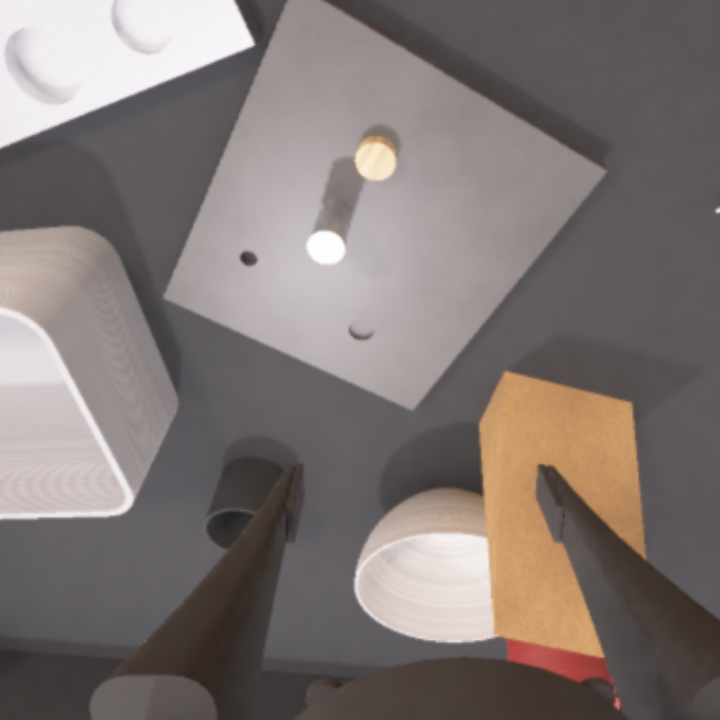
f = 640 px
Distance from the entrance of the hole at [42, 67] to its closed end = 0.9 centimetres
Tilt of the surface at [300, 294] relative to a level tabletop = 0°
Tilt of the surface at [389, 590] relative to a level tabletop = 71°
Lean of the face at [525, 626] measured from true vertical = 19°
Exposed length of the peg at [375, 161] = 0.9 centimetres
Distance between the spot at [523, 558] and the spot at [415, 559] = 17.8 centimetres
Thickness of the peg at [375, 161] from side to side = 1.9 centimetres
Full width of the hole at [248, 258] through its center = 1.0 centimetres
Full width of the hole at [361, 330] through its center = 1.5 centimetres
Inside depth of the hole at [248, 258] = 0.7 centimetres
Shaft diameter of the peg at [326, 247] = 1.8 centimetres
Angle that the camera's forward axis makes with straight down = 40°
